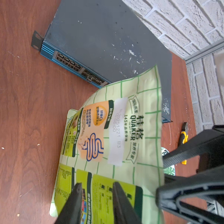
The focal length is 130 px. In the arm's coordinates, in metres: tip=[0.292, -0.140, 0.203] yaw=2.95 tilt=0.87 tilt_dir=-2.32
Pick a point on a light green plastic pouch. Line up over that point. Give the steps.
Light green plastic pouch: at (125, 136)
Spot straight below the gripper: (47, 162)
Offset right in the image ≈ 0.041 m
Offset up in the image ≈ 0.037 m
Image right, in the arm's axes = (cos(yaw), sin(yaw)) = (cos(2.95), sin(2.95)) = (-0.982, 0.190)
Image up, in the arm's axes = (-sin(yaw), cos(yaw)) = (-0.190, -0.982)
Move = offset right × image right + offset up × image up = 0.041 × (-0.982, 0.190) + 0.037 × (-0.190, -0.982) = (-0.047, -0.029) m
New position = tip + move = (0.292, -0.140) + (-0.047, -0.029) = (0.245, -0.169) m
Length of the move = √((-0.047)² + (-0.029)²) = 0.055 m
Lined up already (within 0.02 m)? 0.055 ≥ 0.02, so no
